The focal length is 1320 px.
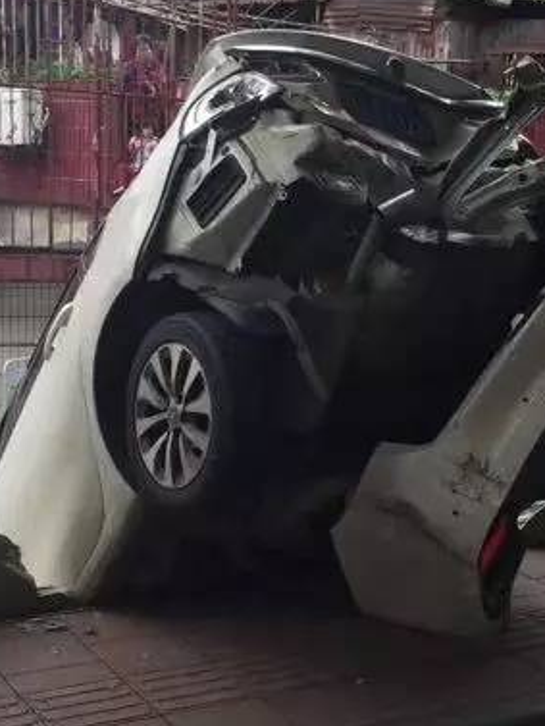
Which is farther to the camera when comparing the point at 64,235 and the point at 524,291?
the point at 64,235

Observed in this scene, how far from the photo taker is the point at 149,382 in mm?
5204

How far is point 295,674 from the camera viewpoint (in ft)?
16.3

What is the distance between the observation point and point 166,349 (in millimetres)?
5137

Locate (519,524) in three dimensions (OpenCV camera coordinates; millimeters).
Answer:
(960, 631, 5086)

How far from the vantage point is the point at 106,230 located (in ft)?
18.9

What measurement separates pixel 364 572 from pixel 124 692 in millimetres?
1041

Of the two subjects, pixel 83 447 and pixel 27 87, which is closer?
pixel 83 447

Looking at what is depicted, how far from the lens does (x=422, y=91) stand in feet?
16.5

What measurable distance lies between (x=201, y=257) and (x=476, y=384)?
1.14 meters

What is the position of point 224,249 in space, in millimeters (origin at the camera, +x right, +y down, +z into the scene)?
(-174, -416, 4922)

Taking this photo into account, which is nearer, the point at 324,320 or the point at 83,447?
the point at 324,320

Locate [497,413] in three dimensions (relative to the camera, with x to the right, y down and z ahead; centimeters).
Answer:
(81, 18, 472)

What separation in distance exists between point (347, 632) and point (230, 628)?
0.48 metres

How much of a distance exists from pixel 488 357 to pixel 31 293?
5.79m

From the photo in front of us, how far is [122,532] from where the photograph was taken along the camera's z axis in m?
5.50

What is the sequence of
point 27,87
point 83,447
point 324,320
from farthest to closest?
point 27,87, point 83,447, point 324,320

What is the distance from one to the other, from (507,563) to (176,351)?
1529mm

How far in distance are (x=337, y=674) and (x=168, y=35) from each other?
25.0ft

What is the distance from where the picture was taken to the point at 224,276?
16.6 feet

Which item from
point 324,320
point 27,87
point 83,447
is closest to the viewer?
point 324,320

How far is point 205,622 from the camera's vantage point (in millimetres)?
5488

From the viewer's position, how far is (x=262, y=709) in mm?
4630
